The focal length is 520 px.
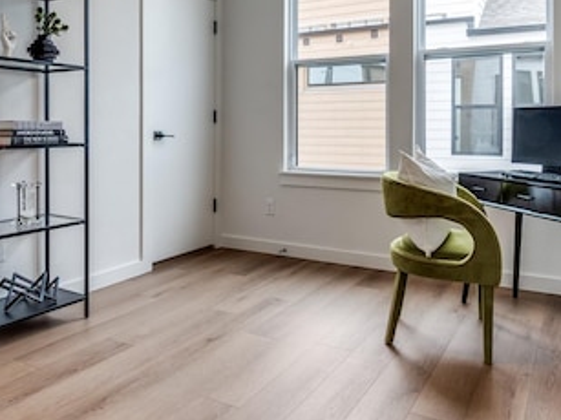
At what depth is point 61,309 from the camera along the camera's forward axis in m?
3.10

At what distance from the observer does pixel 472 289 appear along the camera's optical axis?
3332 millimetres

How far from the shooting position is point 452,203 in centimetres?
227

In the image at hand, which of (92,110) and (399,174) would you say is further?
(92,110)

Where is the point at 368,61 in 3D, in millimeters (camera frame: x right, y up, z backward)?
(664, 1132, -3789)

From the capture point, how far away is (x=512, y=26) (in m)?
3.24

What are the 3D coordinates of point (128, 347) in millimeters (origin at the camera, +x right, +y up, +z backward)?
(-720, -639, -2597)

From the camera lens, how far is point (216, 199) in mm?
4588

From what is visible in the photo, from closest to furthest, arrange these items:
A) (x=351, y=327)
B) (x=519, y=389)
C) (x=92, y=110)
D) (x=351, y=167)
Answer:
1. (x=519, y=389)
2. (x=351, y=327)
3. (x=92, y=110)
4. (x=351, y=167)

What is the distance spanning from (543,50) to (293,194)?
81.6 inches

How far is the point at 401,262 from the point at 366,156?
62.0 inches

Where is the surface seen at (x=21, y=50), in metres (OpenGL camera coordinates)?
(-1.48, 0.92, -2.88)

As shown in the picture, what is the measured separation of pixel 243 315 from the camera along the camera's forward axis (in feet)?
9.84

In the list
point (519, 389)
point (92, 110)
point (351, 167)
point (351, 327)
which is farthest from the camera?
point (351, 167)

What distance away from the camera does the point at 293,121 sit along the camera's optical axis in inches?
165

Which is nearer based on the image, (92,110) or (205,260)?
(92,110)

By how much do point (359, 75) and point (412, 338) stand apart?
80.9 inches

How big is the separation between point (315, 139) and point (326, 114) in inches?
8.9

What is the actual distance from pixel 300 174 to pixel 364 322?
5.10 feet

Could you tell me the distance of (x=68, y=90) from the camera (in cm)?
316

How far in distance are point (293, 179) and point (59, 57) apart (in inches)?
76.3

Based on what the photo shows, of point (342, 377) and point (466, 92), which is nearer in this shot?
point (342, 377)

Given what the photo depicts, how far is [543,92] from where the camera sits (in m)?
3.18
